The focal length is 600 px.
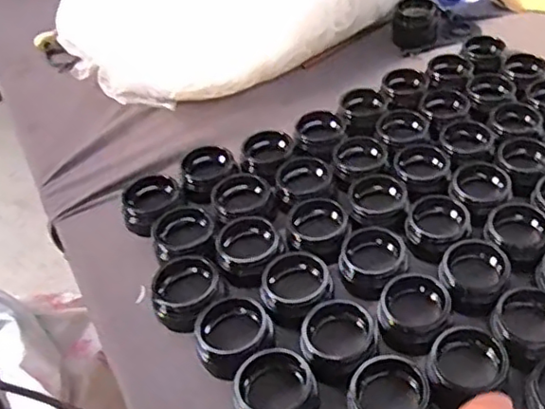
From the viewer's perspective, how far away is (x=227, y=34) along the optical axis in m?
0.947

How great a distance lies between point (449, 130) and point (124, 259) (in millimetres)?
381

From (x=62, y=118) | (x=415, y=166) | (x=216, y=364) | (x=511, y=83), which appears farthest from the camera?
(x=62, y=118)

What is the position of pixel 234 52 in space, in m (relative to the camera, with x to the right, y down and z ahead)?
(-0.054, -0.234, 0.947)

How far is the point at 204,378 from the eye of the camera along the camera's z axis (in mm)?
539

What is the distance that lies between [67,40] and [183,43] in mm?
166

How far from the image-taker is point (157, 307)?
57.5 centimetres

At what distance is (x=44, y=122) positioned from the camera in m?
0.855

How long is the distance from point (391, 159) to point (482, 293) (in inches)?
7.46

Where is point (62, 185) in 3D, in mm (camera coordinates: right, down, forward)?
(-239, -22, 740)

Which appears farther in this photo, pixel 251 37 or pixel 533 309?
pixel 251 37

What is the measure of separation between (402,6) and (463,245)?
47.5 cm

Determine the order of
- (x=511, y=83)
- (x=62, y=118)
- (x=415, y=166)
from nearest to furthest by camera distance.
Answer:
(x=415, y=166) < (x=511, y=83) < (x=62, y=118)

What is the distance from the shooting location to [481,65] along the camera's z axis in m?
0.769

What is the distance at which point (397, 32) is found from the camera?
0.889m

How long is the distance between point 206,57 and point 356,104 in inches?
11.53

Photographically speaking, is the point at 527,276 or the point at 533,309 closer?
the point at 533,309

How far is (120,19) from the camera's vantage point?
0.870 metres

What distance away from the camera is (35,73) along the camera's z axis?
3.105 feet

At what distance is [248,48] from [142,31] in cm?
15.9

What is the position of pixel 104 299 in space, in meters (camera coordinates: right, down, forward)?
(-0.154, 0.089, 0.595)

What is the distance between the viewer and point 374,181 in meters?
0.613
